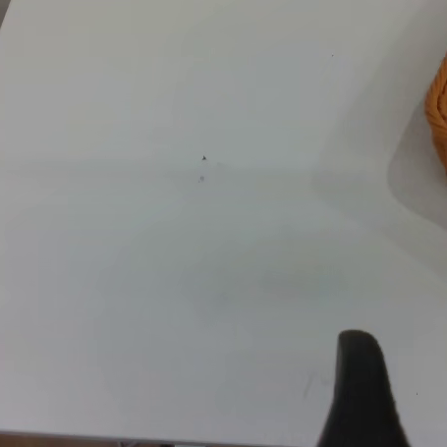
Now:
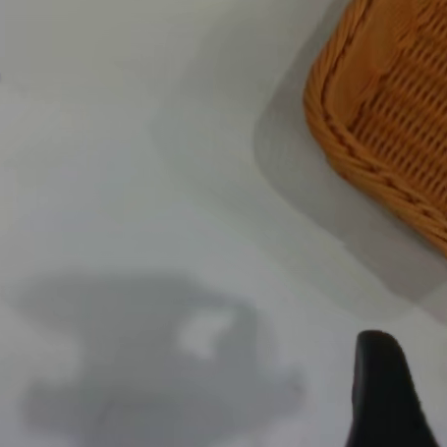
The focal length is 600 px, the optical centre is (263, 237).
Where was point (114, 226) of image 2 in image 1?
[291, 244]
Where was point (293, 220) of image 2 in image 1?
[429, 228]
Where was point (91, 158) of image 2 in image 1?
[270, 201]
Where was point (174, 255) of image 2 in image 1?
[338, 261]
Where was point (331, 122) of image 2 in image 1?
out of view
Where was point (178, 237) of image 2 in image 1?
[339, 247]
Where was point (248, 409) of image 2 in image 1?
[418, 374]
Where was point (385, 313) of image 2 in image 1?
out of view
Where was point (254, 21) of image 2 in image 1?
[375, 102]
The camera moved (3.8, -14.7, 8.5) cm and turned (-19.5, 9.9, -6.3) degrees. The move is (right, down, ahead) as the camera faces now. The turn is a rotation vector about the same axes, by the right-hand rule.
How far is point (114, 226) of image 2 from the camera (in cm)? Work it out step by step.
In image 1: (291, 244)
Lens distortion: small
With the camera's turn undone = (291, 244) rotated by (19.5, -9.9, 6.3) degrees = (196, 29)
Shift in y = 29 - 226 = -197 px
Pixels from centre = 29 - 237 = -208 px
Depth = (focal length * move down - pixels from centre * move ahead) / shift = (600 * (-14.7) - (-208) * 8.5) / (-197) = (-8820 - (-1768)) / (-197) = -7052 / (-197) = 35.8 cm
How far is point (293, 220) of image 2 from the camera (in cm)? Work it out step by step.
In image 1: (429, 228)
Lens distortion: small
With the camera's turn undone = (429, 228) rotated by (19.5, -9.9, 6.3) degrees = (339, 32)
Shift in y = 32 - 220 = -188 px
Pixels from centre = 32 - 237 = -205 px
Depth = (focal length * move down - pixels from centre * move ahead) / shift = (600 * (-14.7) - (-205) * 8.5) / (-188) = (-8820 - (-1742.5)) / (-188) = -7077.5 / (-188) = 37.6 cm
